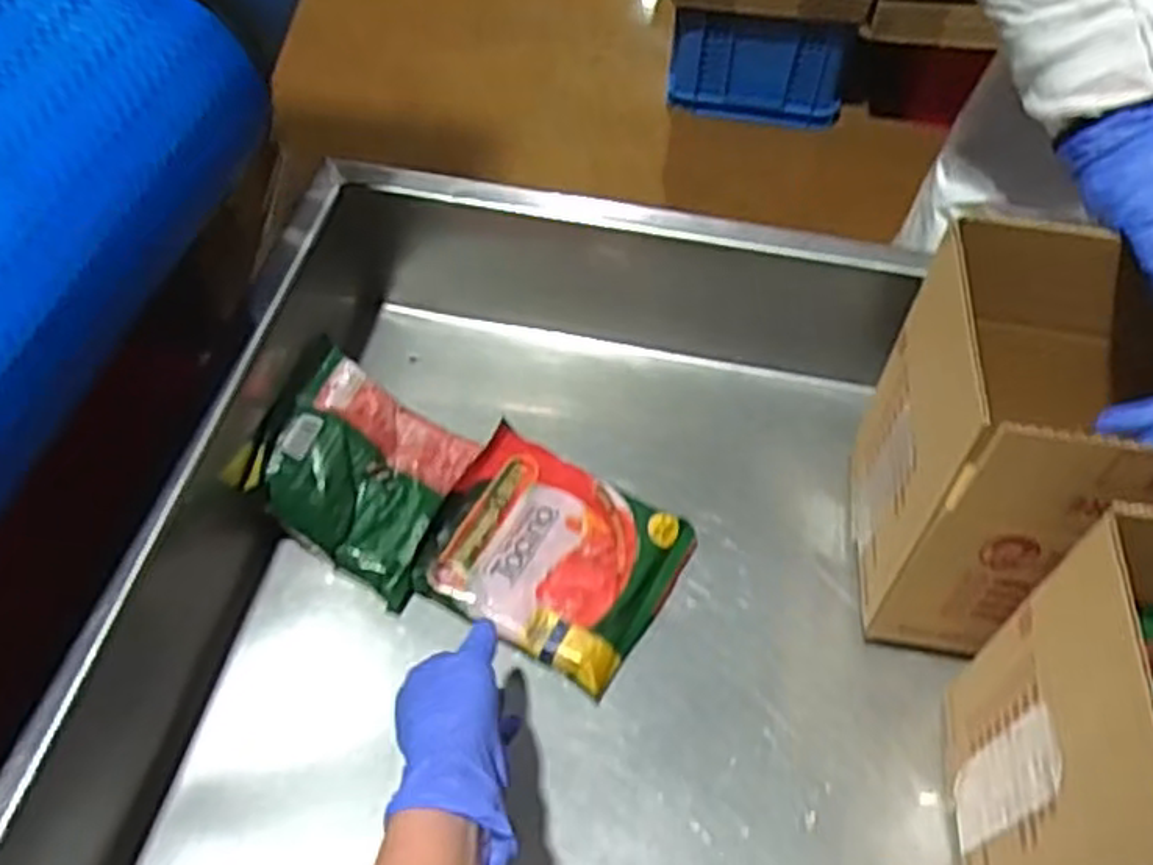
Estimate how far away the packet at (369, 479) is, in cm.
67.8
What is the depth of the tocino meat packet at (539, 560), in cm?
67.3
